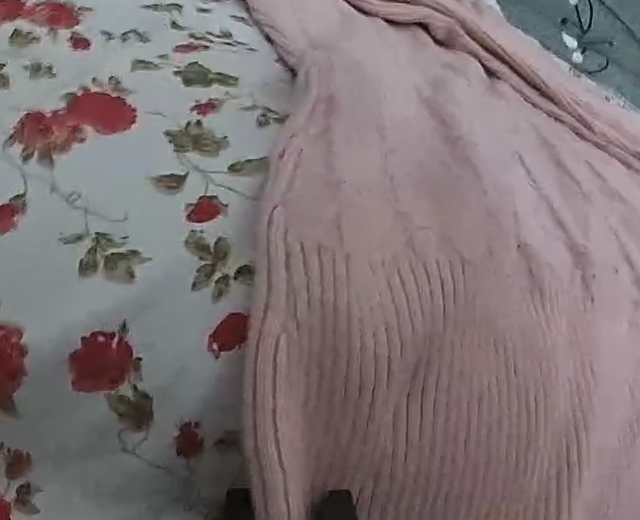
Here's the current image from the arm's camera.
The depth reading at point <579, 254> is 17.4 cm.
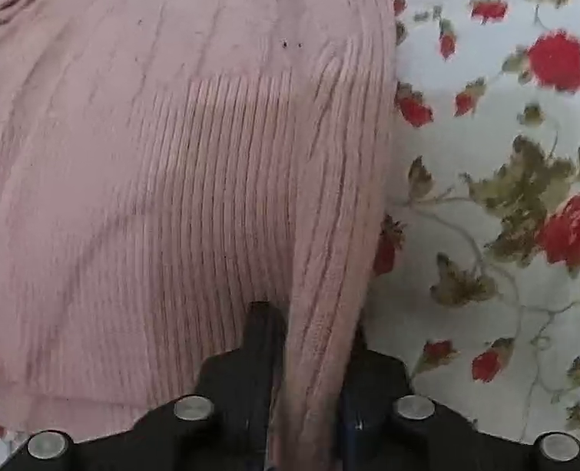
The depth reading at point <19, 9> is 29.3 cm.
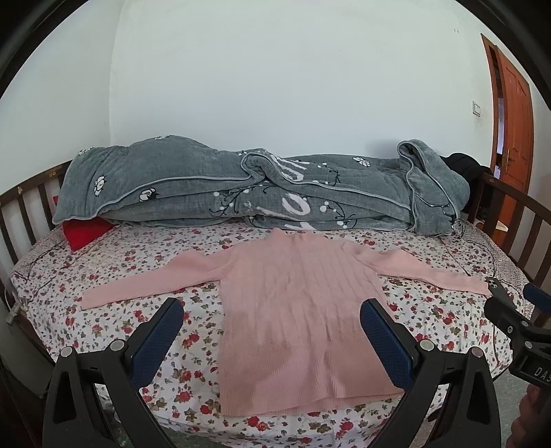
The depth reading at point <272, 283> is 45.5 cm.
